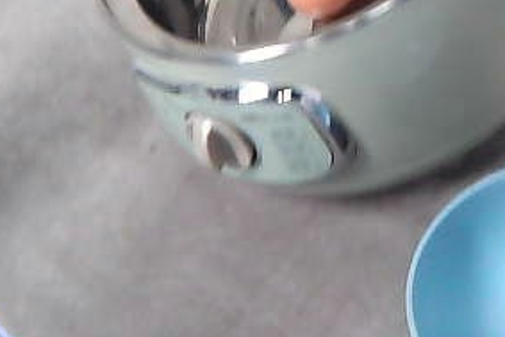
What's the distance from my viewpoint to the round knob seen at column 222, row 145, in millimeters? It's about 391mm away.
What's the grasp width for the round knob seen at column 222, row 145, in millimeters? Best guess: 35mm.
